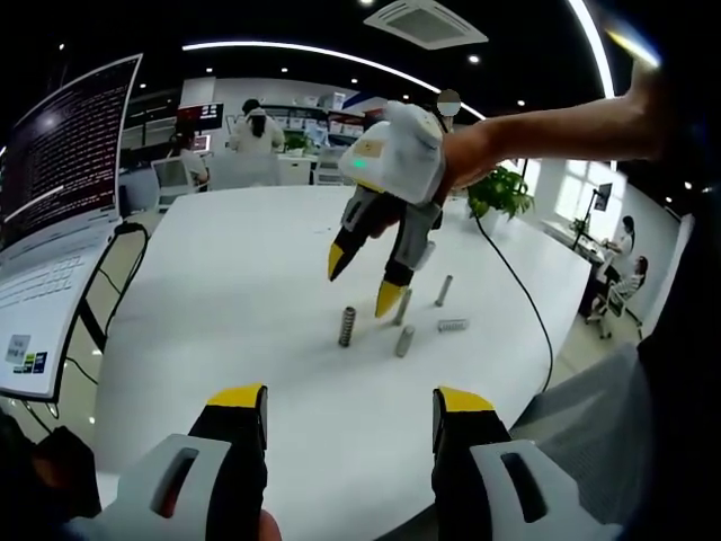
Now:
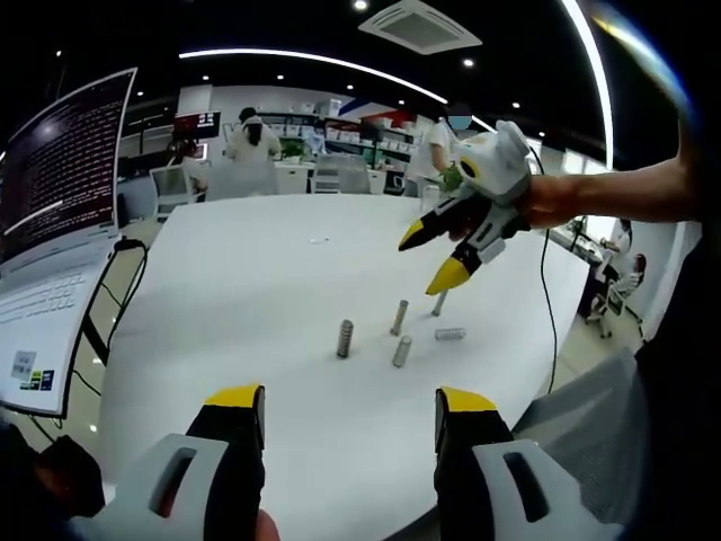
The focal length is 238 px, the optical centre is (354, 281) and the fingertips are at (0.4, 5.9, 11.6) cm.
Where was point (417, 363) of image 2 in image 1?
[419, 354]
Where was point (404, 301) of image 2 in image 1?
[408, 290]
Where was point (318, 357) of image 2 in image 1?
[319, 346]
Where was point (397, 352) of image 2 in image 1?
[399, 342]
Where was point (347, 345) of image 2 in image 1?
[349, 333]
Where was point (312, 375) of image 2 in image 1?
[313, 365]
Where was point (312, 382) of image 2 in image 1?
[313, 372]
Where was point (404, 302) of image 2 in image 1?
[408, 291]
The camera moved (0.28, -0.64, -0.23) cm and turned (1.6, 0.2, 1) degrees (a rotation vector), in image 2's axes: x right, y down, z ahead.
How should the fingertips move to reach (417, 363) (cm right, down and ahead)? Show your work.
Match in image 1: (419, 354)
Lens distortion: small
With the camera's turn undone = (419, 354) rotated by (-1.6, -0.2, -1) degrees = (420, 360)
Parallax in x = 420 − 417 = 3 px, too small to triangulate
Depth by eye ≈ 30.5 cm
Right of the camera ≈ 8.6 cm
Down from the camera ≈ 11.2 cm
From the fingertips = (right, down, depth) − fingertips = (8.6, 11.2, 30.5) − (0.4, 5.9, 11.6) = (8.2, 5.3, 18.9) cm
Would closing now pinch that exact spot? no
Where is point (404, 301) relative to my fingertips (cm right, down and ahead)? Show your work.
Match in image 1: (408, 290)
Lens distortion: small
With the camera's turn undone = (408, 290) rotated by (-1.6, -0.2, -1) degrees = (407, 296)
Parallax in y = 296 − 301 = -5 px, too small to triangulate
Depth by eye ≈ 32.5 cm
Right of the camera ≈ 7.0 cm
Down from the camera ≈ 2.8 cm
From the fingertips = (right, down, depth) − fingertips = (7.0, 2.8, 32.5) − (0.4, 5.9, 11.6) = (6.6, -3.1, 20.9) cm
Would closing now pinch that exact spot? no
